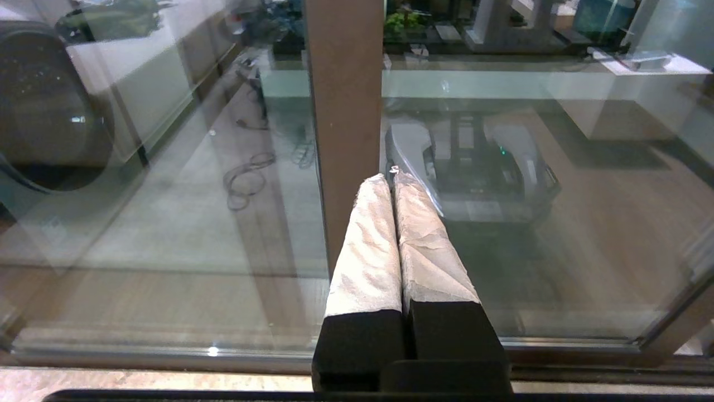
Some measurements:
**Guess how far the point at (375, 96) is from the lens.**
approx. 248 mm

